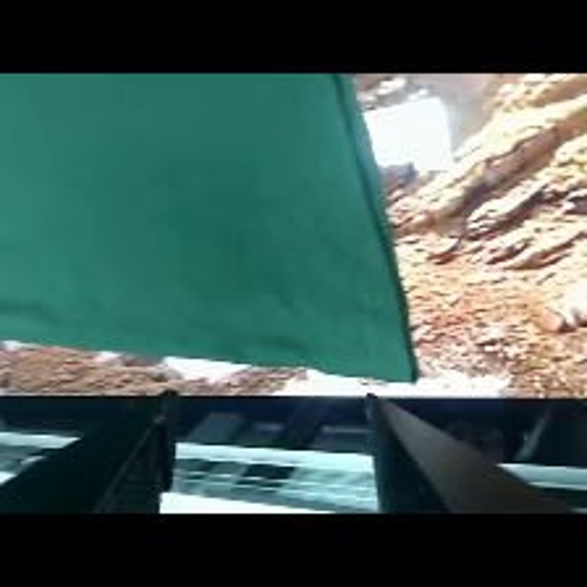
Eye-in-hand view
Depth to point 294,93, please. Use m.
0.288 meters
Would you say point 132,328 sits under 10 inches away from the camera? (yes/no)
no
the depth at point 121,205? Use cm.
36.8 centimeters
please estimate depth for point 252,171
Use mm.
316 millimeters
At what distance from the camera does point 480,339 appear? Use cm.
30.3 centimeters
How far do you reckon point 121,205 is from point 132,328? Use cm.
8.8 centimeters
